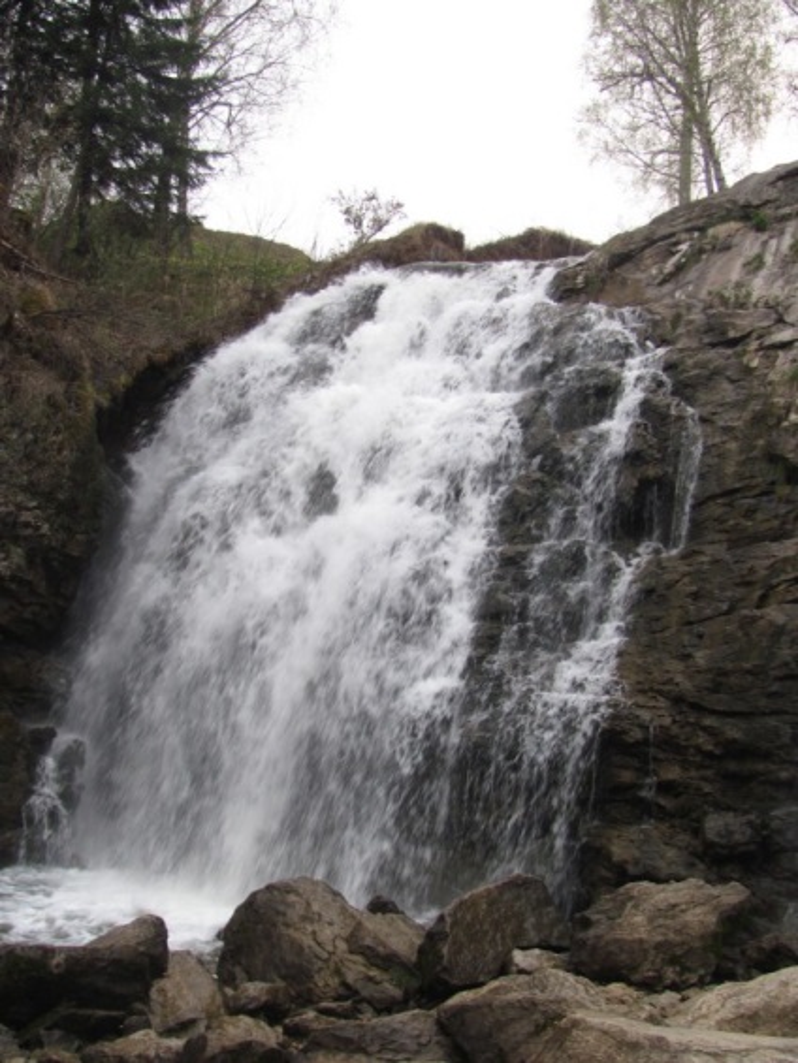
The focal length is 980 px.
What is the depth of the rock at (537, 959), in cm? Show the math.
Edges: (509, 962), (567, 959)
Actual size ≈ 35.4 cm
Size in pixels = √((567 - 509)² + (962 - 959)²) = 58 px
Depth = focal length × actual size / size in pixels = 980 × 35.4 / 58 = 598.1 cm
